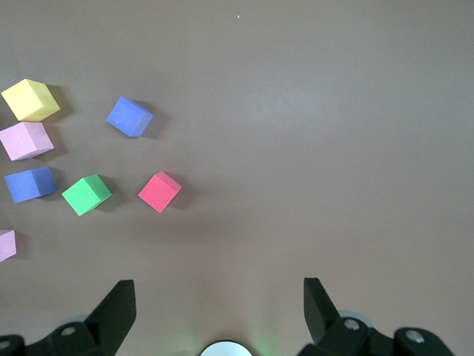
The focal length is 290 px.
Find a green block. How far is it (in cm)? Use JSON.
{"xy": [89, 192], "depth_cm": 60.4}
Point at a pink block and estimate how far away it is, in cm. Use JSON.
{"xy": [25, 140], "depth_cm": 58.8}
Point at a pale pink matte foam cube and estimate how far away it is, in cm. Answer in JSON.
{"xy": [7, 235], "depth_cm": 64.8}
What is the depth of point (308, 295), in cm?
14.1
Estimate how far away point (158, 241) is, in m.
0.68
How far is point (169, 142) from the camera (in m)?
0.65
